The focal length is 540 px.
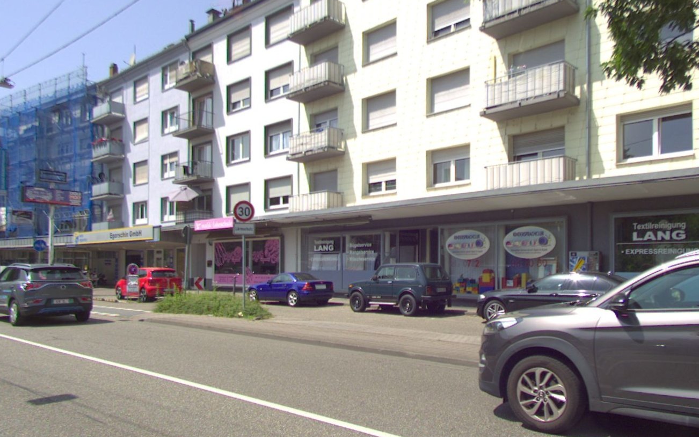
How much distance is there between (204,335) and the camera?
1233cm

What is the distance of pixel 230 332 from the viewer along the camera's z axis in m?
12.4

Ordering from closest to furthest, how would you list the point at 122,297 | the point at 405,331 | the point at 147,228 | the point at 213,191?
the point at 405,331 → the point at 122,297 → the point at 213,191 → the point at 147,228

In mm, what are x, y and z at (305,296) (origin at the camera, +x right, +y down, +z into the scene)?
(-1608, 2796, 19783)

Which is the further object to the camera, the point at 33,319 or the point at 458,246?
the point at 458,246

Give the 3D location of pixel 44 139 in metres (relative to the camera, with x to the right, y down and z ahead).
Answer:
(-25.24, -6.34, 46.34)

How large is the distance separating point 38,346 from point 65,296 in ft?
10.8

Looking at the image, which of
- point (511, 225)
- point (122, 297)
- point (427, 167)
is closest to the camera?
point (511, 225)

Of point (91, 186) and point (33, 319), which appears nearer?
point (33, 319)

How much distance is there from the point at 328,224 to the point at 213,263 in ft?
36.6

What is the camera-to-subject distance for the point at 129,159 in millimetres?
39763

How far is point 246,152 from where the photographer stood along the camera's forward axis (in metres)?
31.0

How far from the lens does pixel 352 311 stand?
59.1ft

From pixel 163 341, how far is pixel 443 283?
8.81 m

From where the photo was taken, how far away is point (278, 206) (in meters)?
28.2

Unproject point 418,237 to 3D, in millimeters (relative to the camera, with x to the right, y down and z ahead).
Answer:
(2997, 775, 23035)

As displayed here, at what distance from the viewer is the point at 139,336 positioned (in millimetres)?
12192

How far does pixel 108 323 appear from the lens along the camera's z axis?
15.4m

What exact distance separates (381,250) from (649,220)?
14463mm

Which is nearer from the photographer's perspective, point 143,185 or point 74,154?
point 143,185

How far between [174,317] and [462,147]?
11608mm

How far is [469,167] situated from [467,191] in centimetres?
128

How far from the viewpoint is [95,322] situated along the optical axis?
14.9m
